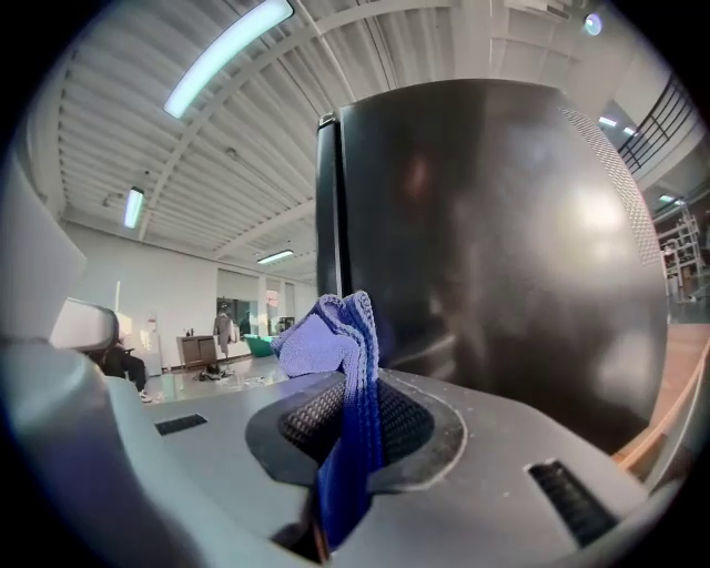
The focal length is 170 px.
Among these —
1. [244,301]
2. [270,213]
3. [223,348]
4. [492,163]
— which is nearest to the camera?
[492,163]

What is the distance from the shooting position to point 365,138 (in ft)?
0.400

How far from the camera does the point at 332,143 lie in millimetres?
141

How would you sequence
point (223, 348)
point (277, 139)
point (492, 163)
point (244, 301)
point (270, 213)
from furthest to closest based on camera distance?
point (244, 301) → point (223, 348) → point (270, 213) → point (277, 139) → point (492, 163)

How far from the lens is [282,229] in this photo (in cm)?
326.9

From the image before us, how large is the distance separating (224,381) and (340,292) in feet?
12.981

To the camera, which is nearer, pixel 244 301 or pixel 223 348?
pixel 223 348

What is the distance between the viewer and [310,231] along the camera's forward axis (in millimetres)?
3582

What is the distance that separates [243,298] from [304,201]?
12.016ft

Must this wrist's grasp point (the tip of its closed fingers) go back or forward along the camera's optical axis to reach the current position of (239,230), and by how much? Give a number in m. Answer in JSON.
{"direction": "forward", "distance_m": 2.935}

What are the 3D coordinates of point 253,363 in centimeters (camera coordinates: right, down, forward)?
(-292.1, 210.0, 389.6)

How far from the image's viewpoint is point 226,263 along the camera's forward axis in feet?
13.159

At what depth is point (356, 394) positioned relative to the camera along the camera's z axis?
0.084 m

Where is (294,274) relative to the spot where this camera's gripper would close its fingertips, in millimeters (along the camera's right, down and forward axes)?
(-2344, -486, 5643)

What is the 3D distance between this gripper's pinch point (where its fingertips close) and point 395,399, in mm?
40

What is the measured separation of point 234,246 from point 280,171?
2.480 metres

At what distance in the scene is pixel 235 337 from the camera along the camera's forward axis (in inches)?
161.57

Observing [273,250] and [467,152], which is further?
[273,250]

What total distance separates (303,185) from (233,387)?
140.83 inches

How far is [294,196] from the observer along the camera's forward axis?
2.454 meters

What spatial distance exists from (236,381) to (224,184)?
11.232 ft

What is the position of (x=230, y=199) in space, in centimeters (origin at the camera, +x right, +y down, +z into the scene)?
(-211.6, -142.7, 213.6)

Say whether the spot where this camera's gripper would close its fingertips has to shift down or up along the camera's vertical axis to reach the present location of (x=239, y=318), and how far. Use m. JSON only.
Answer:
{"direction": "down", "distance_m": 0.905}

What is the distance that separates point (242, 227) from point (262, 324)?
3181 mm

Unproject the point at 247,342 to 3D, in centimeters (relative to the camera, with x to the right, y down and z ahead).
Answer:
(-340.1, 168.5, 438.4)

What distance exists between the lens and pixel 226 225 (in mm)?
2774
